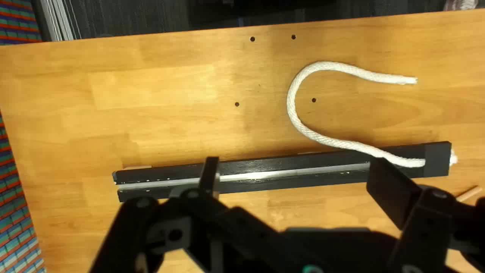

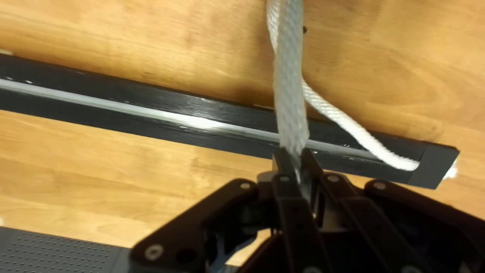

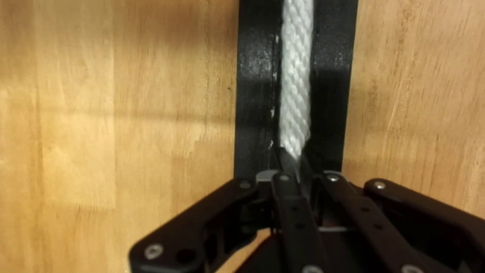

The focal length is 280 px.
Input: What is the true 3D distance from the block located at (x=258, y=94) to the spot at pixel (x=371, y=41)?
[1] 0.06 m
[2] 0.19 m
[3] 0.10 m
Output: [3] 0.10 m
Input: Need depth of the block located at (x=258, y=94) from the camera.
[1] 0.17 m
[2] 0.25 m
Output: [1] 0.17 m
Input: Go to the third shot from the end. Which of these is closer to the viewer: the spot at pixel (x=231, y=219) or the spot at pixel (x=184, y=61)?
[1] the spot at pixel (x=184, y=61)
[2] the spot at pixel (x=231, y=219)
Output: [2] the spot at pixel (x=231, y=219)
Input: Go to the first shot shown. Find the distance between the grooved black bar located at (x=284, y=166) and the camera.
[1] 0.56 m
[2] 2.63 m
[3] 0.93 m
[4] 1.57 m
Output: [1] 0.56 m
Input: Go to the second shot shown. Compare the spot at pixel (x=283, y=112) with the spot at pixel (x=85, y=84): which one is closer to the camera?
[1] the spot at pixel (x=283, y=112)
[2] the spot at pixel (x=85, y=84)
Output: [1] the spot at pixel (x=283, y=112)
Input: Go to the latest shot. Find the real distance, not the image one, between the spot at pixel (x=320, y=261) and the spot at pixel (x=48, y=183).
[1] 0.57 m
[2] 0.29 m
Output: [2] 0.29 m
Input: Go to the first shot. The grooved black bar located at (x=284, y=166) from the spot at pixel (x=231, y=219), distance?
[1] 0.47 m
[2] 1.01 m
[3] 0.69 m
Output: [1] 0.47 m
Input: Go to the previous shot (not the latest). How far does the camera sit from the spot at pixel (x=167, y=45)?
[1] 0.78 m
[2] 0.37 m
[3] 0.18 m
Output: [2] 0.37 m
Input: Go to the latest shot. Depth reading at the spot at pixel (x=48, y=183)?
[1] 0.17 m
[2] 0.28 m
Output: [2] 0.28 m
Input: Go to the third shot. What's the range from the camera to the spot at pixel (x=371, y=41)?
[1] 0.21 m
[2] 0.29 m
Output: [1] 0.21 m
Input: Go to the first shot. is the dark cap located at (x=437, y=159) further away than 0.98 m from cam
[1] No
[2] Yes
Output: [1] No
